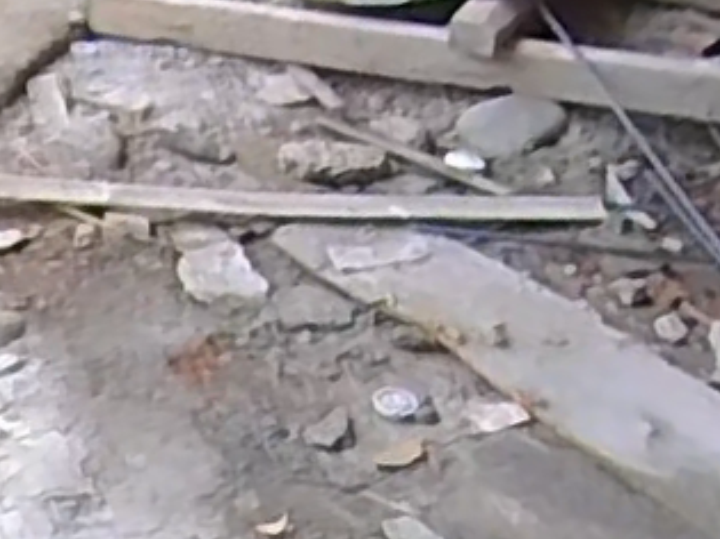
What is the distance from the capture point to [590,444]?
107.3 cm

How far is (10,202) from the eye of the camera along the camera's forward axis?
1.237m

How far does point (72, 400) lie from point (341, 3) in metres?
0.711

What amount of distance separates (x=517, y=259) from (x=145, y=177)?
0.390 metres

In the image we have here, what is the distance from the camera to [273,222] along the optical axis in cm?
131.1

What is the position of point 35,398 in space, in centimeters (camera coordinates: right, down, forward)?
(-25.9, 10.4, 102.7)

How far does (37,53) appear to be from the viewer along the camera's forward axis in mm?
1469

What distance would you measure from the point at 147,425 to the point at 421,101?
664 millimetres

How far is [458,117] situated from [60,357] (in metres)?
0.628

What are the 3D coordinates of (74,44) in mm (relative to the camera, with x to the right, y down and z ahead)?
(-347, -275, 1559)

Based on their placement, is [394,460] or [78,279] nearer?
[394,460]

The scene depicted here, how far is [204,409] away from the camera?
105.8 cm

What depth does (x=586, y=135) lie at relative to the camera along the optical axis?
4.913 ft

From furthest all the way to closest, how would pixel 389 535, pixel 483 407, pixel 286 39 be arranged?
pixel 286 39
pixel 483 407
pixel 389 535

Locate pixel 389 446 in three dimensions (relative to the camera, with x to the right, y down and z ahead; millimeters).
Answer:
(22, 140, 1054)

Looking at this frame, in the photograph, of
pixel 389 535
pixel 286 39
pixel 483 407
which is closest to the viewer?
pixel 389 535

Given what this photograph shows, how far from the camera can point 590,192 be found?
1.440 m

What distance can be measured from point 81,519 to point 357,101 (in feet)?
2.473

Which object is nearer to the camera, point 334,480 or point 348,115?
point 334,480

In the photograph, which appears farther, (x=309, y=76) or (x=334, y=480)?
(x=309, y=76)

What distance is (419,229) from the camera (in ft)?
4.444

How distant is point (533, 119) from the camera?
1486mm

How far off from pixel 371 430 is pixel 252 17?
63.5 cm
